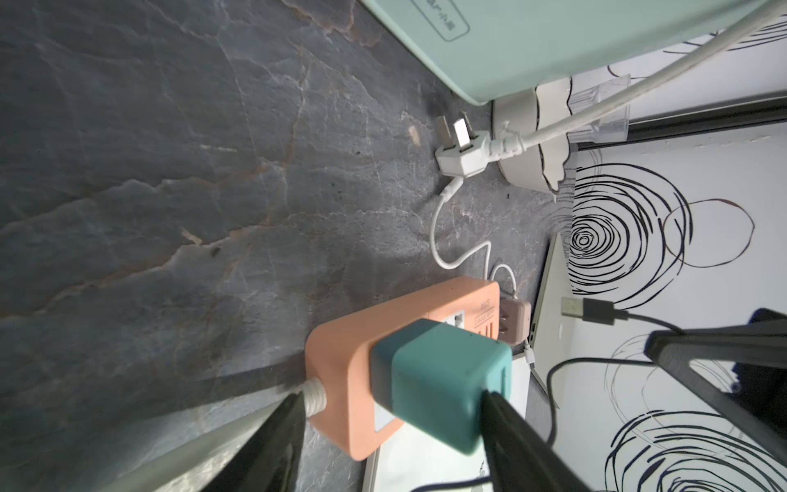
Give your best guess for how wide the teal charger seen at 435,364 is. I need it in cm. 4 cm
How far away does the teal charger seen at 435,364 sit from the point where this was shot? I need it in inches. 4 in
